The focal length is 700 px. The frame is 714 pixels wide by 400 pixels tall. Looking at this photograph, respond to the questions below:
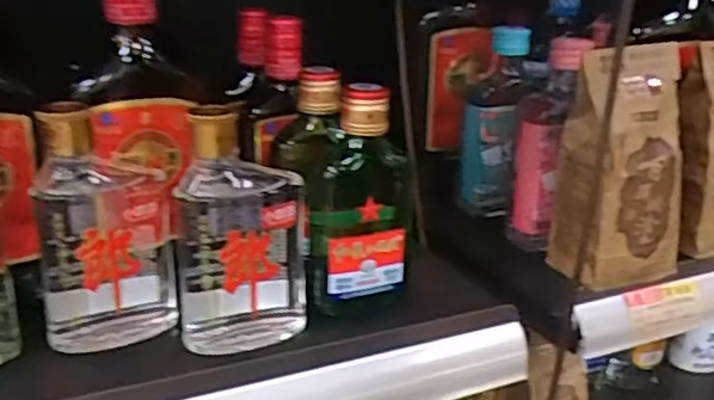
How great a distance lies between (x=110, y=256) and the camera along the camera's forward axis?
364 millimetres

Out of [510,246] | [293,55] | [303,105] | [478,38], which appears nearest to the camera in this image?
[303,105]

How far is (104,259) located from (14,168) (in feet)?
0.247

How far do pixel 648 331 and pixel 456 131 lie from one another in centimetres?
23.9

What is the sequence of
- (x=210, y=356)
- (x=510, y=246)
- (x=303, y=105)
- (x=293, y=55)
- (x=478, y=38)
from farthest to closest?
(x=478, y=38), (x=510, y=246), (x=293, y=55), (x=303, y=105), (x=210, y=356)

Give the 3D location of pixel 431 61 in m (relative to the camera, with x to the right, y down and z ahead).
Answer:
(0.064, -0.118, 0.601)

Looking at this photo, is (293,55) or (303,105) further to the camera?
(293,55)

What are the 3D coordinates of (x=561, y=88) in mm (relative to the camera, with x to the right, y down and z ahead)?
(143, -77, 493)

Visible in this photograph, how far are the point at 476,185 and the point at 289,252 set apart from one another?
0.217 metres

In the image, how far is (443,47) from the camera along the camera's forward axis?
58.0cm

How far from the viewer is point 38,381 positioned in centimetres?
36.4

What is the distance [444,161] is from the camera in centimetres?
62.1

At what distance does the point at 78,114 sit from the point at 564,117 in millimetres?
316

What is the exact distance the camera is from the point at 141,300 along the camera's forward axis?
0.408 m

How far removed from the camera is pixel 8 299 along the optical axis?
371mm

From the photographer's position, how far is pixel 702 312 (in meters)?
0.474

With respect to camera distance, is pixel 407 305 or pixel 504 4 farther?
pixel 504 4

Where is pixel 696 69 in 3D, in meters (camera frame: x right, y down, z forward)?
(0.236, -0.090, 0.493)

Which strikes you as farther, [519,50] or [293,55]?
[519,50]

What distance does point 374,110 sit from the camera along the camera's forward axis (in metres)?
0.381

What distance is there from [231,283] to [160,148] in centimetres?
9.5

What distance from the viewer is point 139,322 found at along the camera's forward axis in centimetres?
39.5

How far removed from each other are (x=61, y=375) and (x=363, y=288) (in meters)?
0.171
